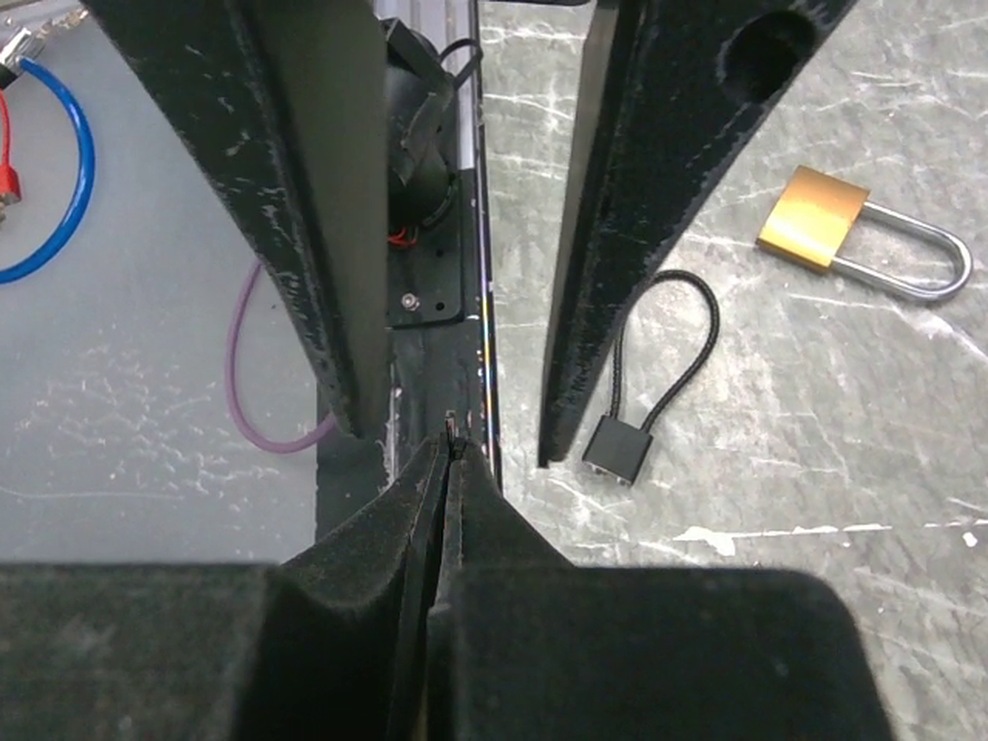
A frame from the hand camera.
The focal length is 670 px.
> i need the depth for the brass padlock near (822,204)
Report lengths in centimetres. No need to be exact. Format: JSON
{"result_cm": 40}
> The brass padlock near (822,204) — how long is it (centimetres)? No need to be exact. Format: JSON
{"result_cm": 11}
